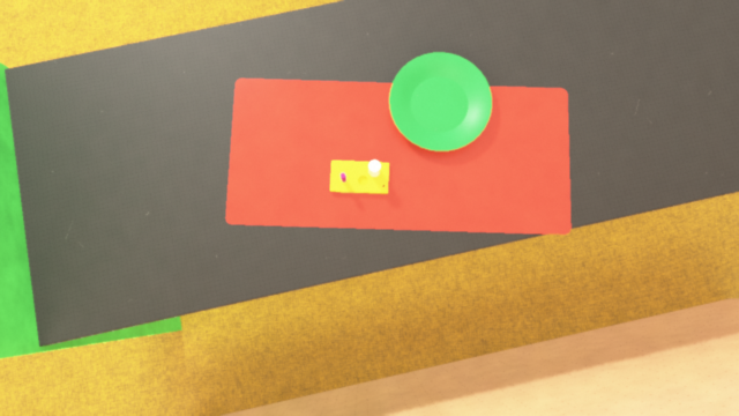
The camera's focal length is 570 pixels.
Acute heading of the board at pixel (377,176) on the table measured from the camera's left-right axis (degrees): 2°
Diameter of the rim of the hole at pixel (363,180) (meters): 0.02 m
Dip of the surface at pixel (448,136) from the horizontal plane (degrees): 23°
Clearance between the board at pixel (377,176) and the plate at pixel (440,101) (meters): 0.06 m
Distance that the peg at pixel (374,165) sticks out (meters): 0.05 m
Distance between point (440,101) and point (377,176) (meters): 0.21 m
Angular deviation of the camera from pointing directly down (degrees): 9°
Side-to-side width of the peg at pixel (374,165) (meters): 0.02 m
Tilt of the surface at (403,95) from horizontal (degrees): 25°
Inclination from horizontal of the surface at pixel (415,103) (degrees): 3°
